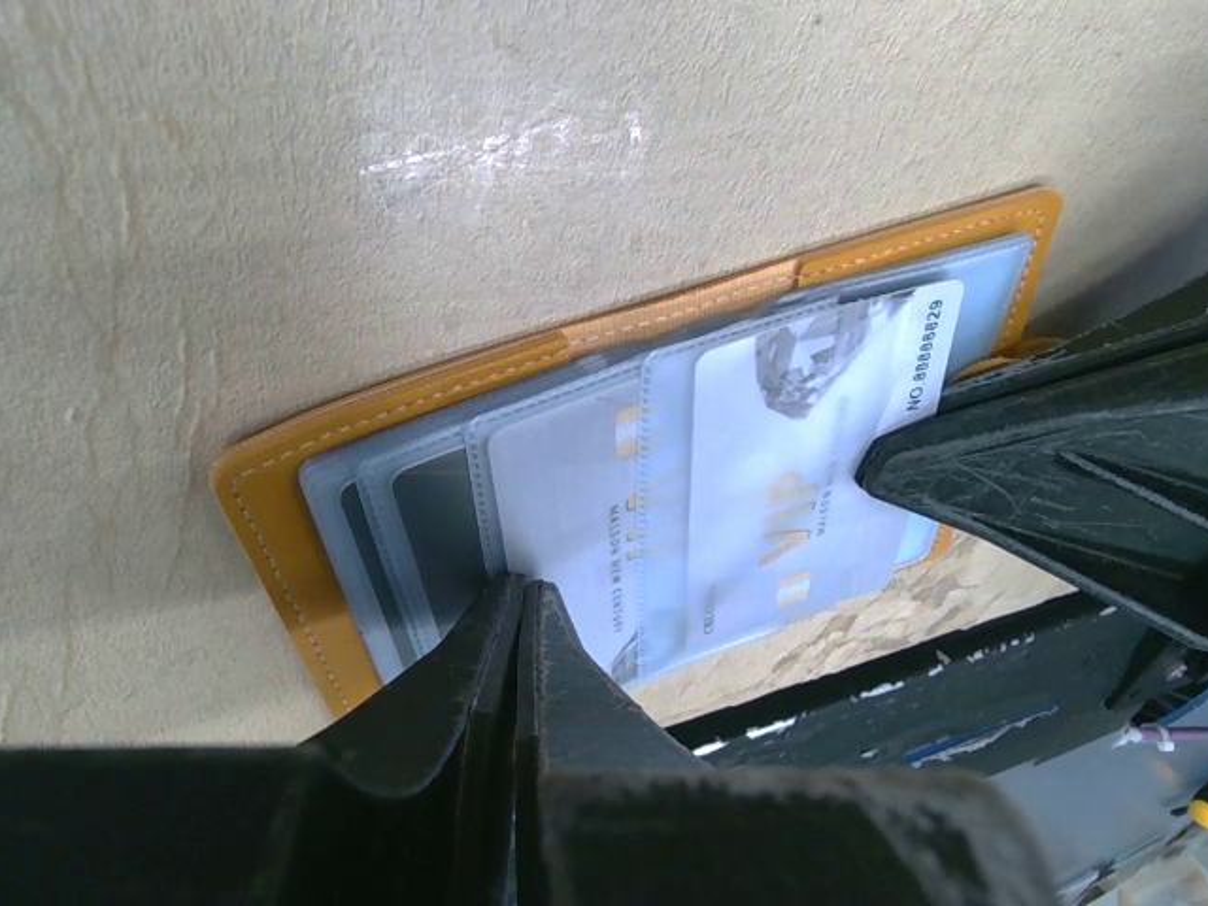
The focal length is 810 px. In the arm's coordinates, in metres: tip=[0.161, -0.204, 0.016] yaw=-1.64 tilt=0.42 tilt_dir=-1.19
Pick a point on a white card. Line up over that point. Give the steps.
White card: at (782, 472)
Where the gripper would land: (501, 550)
Error right in the picture ≈ 0.058 m
Error up in the picture ≈ 0.008 m
Picture right, in the arm's axes = (cos(yaw), sin(yaw)) = (cos(-1.64), sin(-1.64)) = (-0.069, -0.998)
Picture up, in the arm's axes = (-sin(yaw), cos(yaw)) = (0.998, -0.069)
Move = error right × picture right + error up × picture up = 0.058 × (-0.069, -0.998) + 0.008 × (0.998, -0.069) = (0.004, -0.058) m
New position = tip + move = (0.161, -0.204) + (0.004, -0.058) = (0.165, -0.262) m
Distance to move = √(0.004² + (-0.058)²) = 0.058 m
Lined up before moving (within 0.02 m)? 0.058 ≥ 0.02, so no
